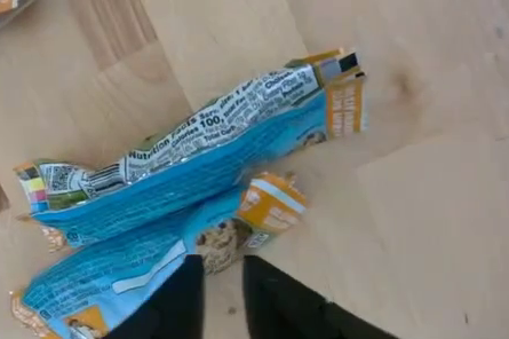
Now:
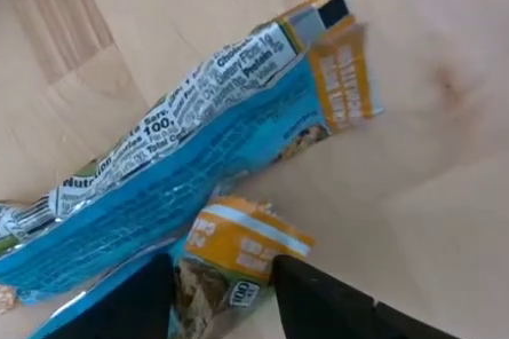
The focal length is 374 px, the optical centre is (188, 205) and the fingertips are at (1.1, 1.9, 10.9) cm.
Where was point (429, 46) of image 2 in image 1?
[393, 55]
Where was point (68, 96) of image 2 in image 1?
[115, 81]
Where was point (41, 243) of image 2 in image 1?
[109, 199]
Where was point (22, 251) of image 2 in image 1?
[92, 204]
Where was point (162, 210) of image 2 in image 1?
[206, 182]
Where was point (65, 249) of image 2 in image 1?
[124, 204]
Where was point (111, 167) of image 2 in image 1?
[170, 147]
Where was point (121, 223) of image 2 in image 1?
[173, 189]
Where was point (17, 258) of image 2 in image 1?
[85, 208]
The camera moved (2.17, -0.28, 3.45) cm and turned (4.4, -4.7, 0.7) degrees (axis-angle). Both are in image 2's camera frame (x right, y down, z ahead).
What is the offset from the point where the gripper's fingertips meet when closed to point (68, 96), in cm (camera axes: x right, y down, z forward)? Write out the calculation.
Match in image 1: (115, 81)
Lens distortion: small
Without the rotation = (115, 81) rotated by (-4.4, 4.7, -0.7) degrees = (146, 114)
Shift in x = 146 − 68 = 78 px
Pixels from centre = 146 − 188 = -42 px
Depth = (focal length × move right − pixels from centre × move ahead) / shift = (374 × 2.17 − (-42) × 3.45) / 78 = (811.58 − (-144.9)) / 78 = 956.48 / 78 = 12.3 cm
Right of the camera = (x − centre x) × depth / focal length = (68 − 188) × 12.3 / 374 = -3.9 cm
Down from the camera = (y − centre y) × depth / focal length = (96 − 205) × 12.3 / 374 = -3.6 cm
From the fingertips = (right, down, depth) − fingertips = (-3.9, -3.6, 12.3) − (1.1, 1.9, 10.9) = (-5.0, -5.5, 1.4) cm
Between the fingers? no
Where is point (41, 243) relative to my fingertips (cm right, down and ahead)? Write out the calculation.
Match in image 1: (109, 199)
Lens distortion: small
Without the rotation = (109, 199) rotated by (-4.4, 4.7, -0.7) degrees = (141, 228)
Shift in x = 141 − 41 = 100 px
Pixels from centre = 141 − 188 = -47 px
Depth = (focal length × move right − pixels from centre × move ahead) / shift = (374 × 2.17 − (-47) × 3.45) / 100 = (811.58 − (-162.15)) / 100 = 973.73 / 100 = 9.7 cm
Right of the camera = (x − centre x) × depth / focal length = (41 − 188) × 9.7 / 374 = -3.8 cm
Down from the camera = (y − centre y) × depth / focal length = (243 − 205) × 9.7 / 374 = 1.0 cm
From the fingertips = (right, down, depth) − fingertips = (-3.8, 1.0, 9.7) − (1.1, 1.9, 10.9) = (-4.9, -0.9, -1.2) cm
Between the fingers? maybe
